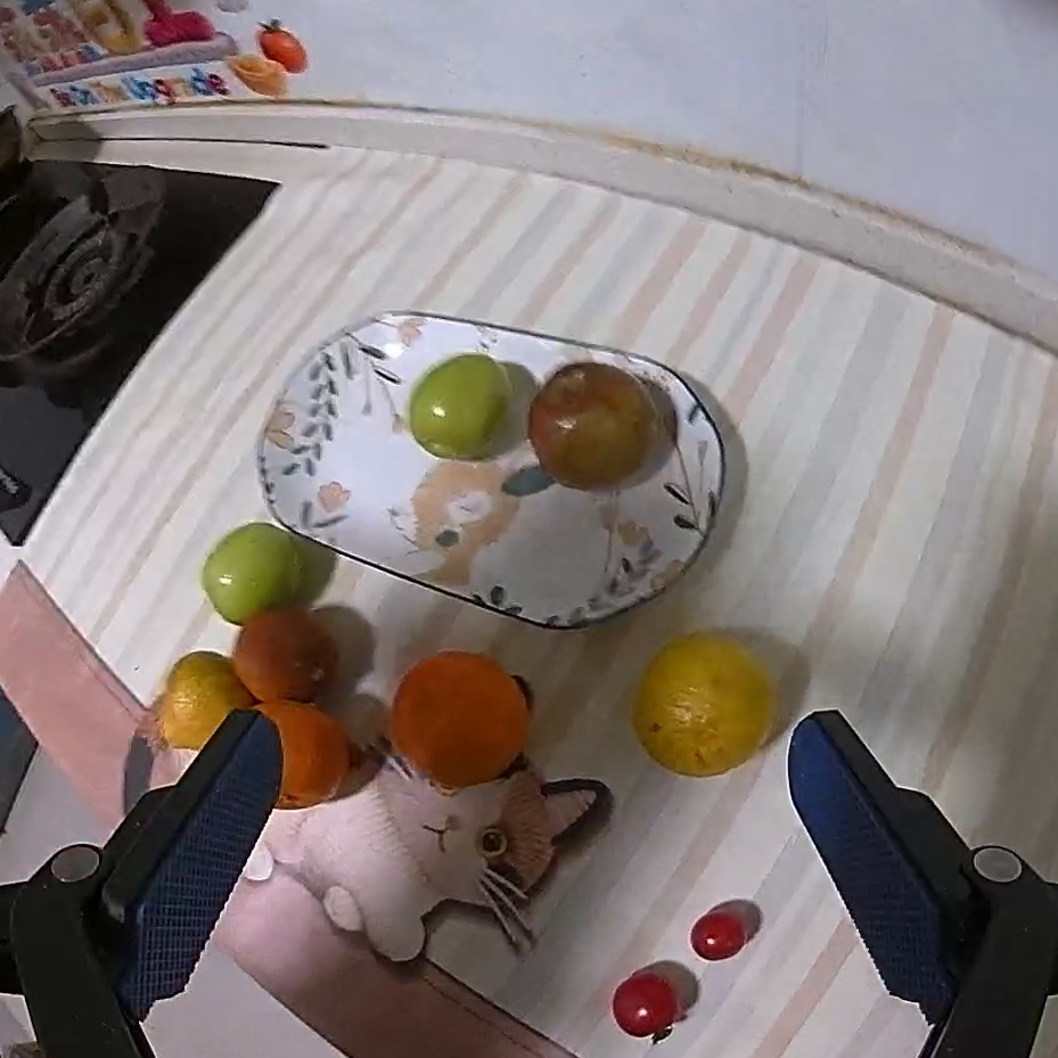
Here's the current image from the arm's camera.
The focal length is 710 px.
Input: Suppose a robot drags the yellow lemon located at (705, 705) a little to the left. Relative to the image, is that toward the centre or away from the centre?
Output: toward the centre
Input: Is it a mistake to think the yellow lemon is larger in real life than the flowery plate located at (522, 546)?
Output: yes
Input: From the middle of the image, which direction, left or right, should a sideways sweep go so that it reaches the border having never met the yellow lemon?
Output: left
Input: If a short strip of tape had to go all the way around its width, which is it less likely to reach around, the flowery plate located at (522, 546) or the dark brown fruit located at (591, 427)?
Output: the flowery plate
